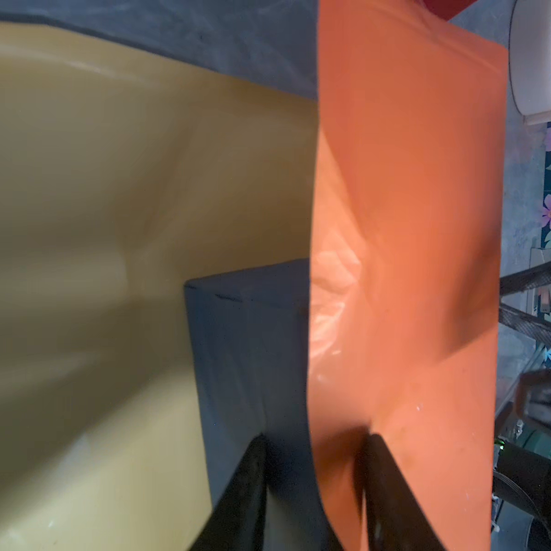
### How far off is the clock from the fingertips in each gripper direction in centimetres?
24.0 to the right, 16.3 up, 33.9 forward

